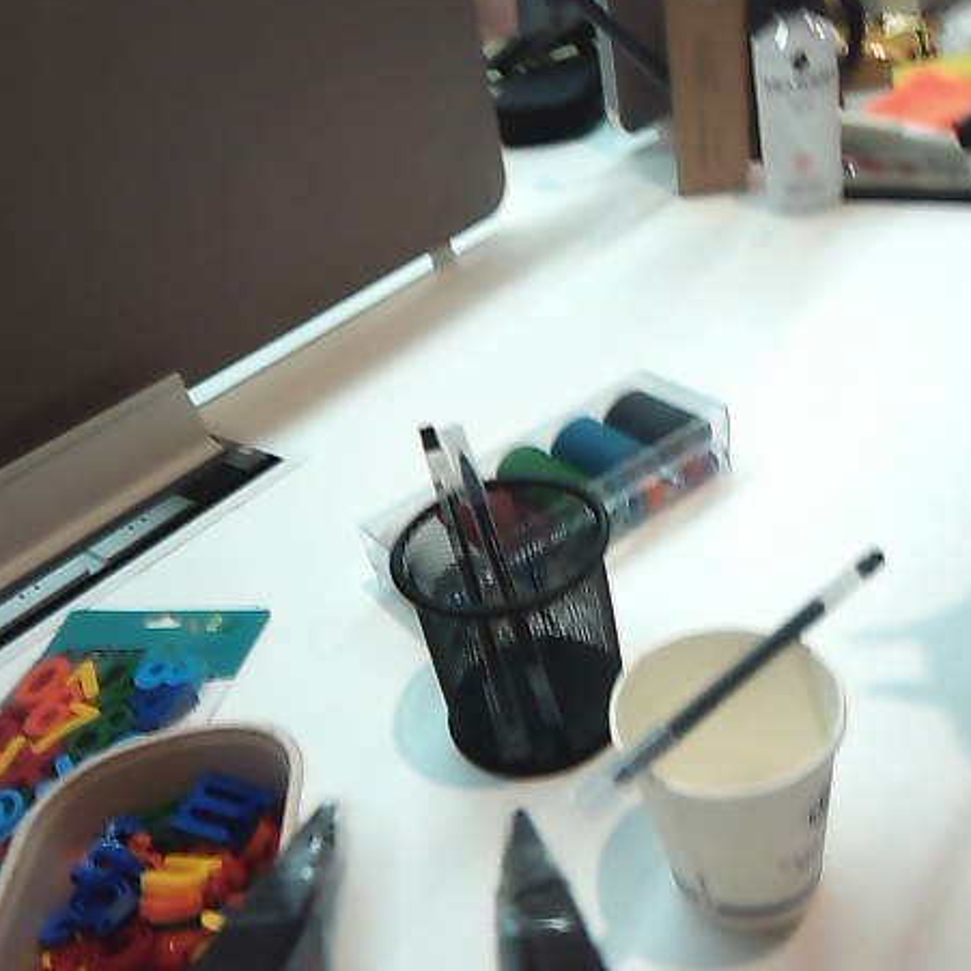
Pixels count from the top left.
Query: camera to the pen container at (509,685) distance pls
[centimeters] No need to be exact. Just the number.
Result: 39
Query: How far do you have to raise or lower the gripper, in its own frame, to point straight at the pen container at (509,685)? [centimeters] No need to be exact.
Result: down: 19
